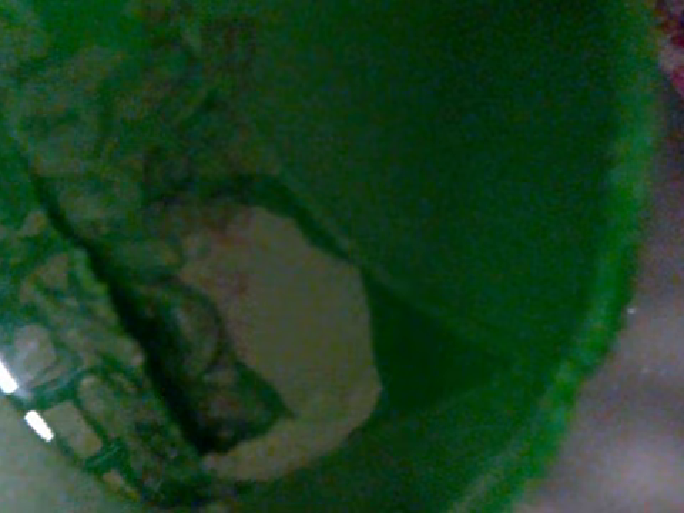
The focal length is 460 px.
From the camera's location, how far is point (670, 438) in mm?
100

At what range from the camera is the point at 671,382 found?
0.10 meters

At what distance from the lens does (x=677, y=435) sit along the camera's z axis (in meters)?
0.10

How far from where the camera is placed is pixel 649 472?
0.10 metres
